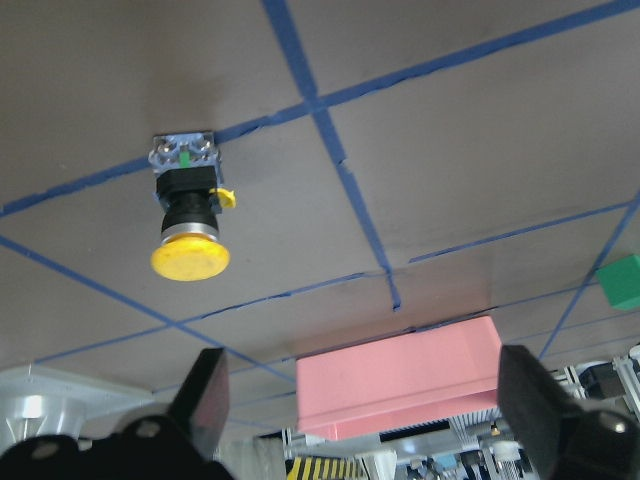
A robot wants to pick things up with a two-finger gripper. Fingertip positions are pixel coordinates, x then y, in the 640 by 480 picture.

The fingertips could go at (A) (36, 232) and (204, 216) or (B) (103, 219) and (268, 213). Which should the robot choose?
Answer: B

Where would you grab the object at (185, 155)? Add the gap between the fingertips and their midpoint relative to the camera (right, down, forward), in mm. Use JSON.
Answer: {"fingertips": [[130, 213], [243, 215]], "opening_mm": 58, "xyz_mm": [-74, -13, 250]}

